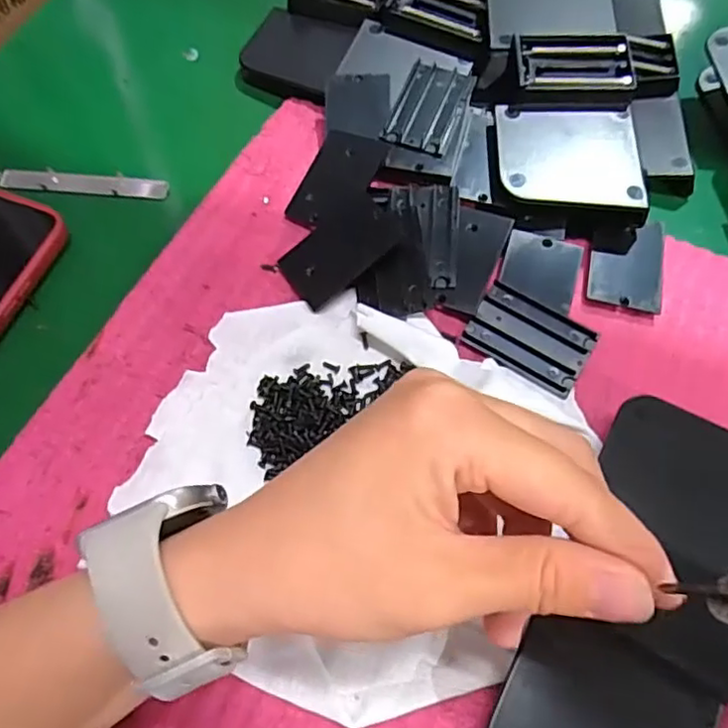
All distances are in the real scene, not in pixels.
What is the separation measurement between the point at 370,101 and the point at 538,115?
8.8 cm

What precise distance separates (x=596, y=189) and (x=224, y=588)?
250 mm

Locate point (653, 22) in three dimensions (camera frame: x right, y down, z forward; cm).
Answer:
(18.0, -21.3, 39.2)

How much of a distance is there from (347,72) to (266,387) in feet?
0.61

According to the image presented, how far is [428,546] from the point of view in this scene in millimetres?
160

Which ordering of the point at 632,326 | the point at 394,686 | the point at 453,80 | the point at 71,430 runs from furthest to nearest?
1. the point at 453,80
2. the point at 632,326
3. the point at 71,430
4. the point at 394,686

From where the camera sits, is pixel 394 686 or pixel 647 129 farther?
pixel 647 129

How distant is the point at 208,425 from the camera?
270 mm

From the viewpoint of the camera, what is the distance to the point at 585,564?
16.5 centimetres

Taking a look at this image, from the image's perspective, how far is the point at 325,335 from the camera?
292mm

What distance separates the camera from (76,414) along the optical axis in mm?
274

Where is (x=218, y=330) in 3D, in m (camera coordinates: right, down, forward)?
(-0.067, -0.015, 0.292)

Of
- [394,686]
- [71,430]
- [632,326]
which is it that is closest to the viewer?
[394,686]

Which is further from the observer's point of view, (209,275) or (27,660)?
(209,275)

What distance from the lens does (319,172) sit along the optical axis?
328mm

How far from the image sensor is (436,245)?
1.004ft

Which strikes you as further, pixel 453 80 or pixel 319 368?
pixel 453 80

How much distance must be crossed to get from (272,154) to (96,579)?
24.6cm

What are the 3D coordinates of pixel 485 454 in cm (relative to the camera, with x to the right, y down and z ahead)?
(3.1, 2.3, 15.9)

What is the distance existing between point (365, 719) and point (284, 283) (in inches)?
7.51

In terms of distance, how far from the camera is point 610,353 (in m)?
0.30

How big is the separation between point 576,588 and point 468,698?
3.72 inches

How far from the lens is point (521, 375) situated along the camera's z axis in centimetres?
28.7
